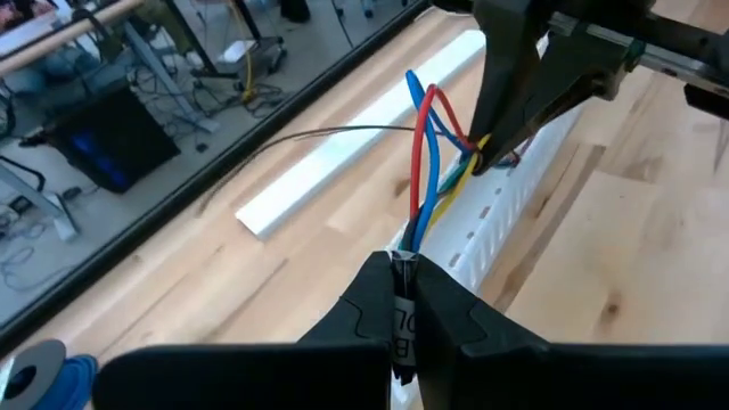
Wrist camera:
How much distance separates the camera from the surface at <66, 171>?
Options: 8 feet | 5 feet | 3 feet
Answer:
8 feet
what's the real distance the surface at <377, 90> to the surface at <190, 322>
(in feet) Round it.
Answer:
1 foot
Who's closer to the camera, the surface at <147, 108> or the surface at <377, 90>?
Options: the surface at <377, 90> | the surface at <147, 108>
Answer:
the surface at <377, 90>
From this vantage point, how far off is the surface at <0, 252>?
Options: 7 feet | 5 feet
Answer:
7 feet
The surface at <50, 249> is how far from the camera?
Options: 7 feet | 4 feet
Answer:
7 feet
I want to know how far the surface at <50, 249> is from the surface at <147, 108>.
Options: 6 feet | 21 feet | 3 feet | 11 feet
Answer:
3 feet
